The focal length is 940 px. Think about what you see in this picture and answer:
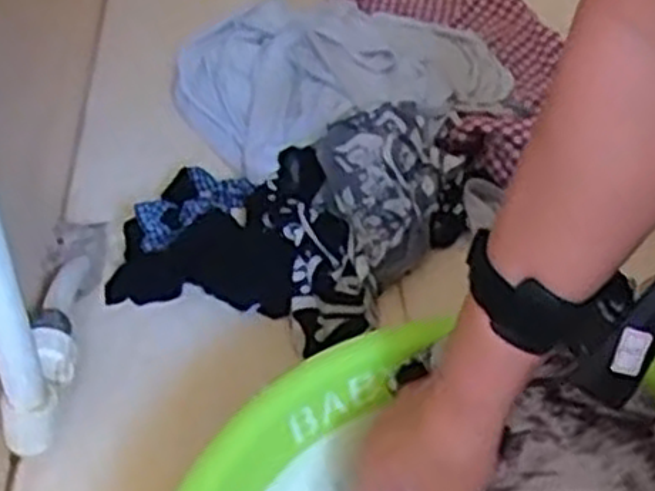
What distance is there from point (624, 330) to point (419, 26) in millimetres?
671

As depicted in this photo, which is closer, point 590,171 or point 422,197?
point 590,171

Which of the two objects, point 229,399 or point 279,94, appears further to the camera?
point 279,94

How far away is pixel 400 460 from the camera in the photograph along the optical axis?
49.1cm

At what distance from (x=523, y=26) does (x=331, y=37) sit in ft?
0.73

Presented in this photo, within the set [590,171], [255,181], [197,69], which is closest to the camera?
[590,171]

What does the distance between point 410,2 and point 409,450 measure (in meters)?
0.73

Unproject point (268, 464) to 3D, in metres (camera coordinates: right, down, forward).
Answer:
(-0.034, 0.126, 0.544)

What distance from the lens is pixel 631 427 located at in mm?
482

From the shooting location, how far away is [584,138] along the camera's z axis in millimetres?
378

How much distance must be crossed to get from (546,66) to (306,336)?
454 millimetres

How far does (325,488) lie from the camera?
57.1 centimetres

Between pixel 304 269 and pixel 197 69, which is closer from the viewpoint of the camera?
pixel 304 269

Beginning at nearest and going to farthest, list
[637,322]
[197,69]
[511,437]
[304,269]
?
[637,322] → [511,437] → [304,269] → [197,69]

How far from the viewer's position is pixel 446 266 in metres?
0.79

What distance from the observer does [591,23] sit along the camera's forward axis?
1.191ft

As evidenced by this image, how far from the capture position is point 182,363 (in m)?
0.74

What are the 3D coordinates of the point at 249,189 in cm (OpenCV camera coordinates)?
(-7.2, -5.2, 86.9)

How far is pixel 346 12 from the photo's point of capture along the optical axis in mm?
997

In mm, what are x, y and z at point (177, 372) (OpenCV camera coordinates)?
(-117, 99, 737)

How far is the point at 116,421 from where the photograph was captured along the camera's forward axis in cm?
70.5

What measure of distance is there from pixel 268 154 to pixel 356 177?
0.13m

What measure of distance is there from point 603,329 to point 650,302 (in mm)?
26
